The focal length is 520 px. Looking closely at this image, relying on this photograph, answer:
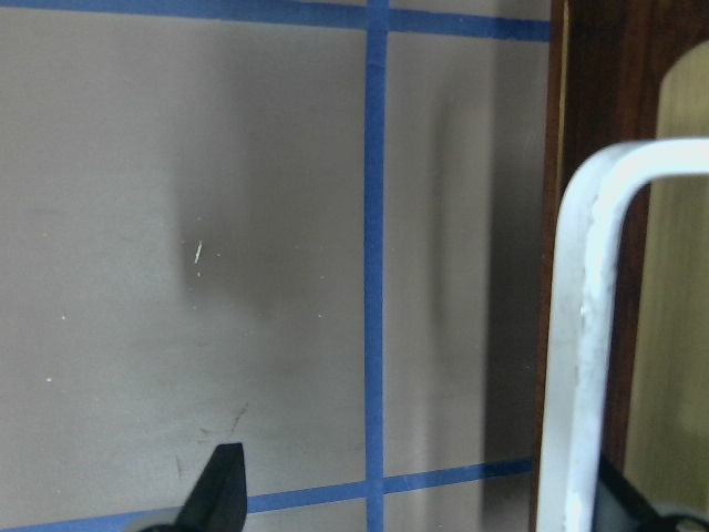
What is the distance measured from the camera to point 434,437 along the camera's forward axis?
303 millimetres

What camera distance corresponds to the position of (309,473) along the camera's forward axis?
0.952ft

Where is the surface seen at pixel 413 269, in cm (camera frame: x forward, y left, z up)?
(27.5, -2.7, -0.3)

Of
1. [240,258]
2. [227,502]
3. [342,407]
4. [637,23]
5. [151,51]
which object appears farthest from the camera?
[342,407]

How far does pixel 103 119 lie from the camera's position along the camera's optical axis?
8.87 inches

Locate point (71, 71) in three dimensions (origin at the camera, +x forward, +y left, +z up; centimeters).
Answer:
(21.8, 12.3, 8.2)

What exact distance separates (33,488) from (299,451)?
0.435 ft

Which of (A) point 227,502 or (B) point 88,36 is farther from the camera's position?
(B) point 88,36

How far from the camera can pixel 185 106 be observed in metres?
0.23

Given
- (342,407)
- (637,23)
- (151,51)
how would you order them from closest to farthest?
(637,23), (151,51), (342,407)

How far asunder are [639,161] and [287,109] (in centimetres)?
15.8

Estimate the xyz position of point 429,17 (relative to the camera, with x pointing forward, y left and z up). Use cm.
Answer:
(24.6, -3.1, 11.8)

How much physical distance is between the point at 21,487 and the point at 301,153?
215mm

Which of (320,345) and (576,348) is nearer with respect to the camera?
(576,348)

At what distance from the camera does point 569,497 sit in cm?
12.7

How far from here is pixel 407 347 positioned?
0.28m

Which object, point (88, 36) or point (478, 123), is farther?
point (478, 123)

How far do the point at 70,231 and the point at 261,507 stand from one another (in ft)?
0.58

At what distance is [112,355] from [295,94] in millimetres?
152

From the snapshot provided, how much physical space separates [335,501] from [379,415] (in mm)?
58

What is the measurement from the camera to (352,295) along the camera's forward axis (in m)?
0.27

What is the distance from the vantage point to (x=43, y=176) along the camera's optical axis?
0.23 m

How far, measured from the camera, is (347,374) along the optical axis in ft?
0.92
